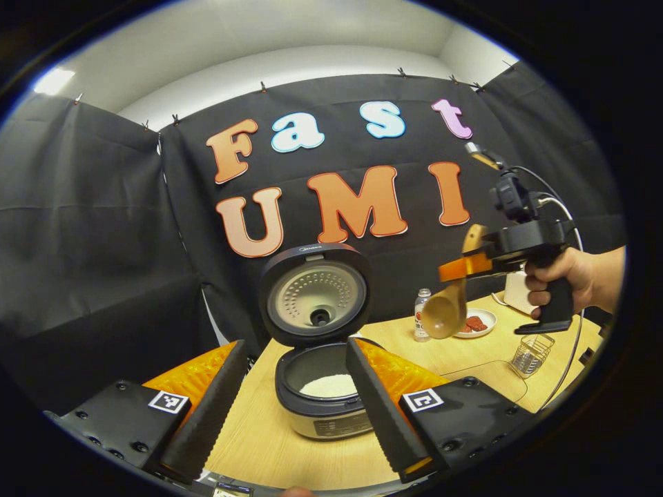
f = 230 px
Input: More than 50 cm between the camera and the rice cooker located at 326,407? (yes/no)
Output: no
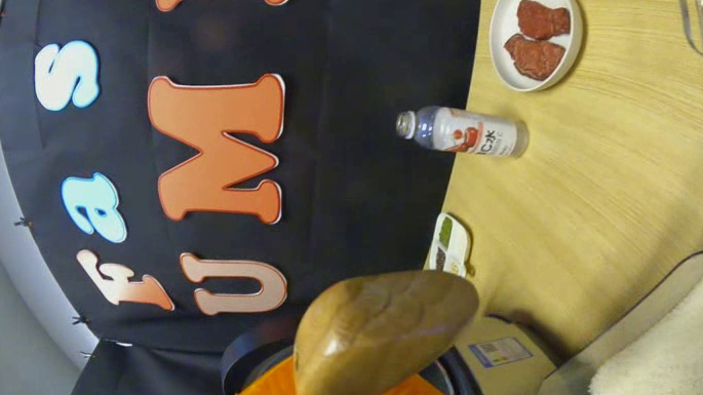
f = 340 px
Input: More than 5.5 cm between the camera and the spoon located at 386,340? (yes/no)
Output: yes
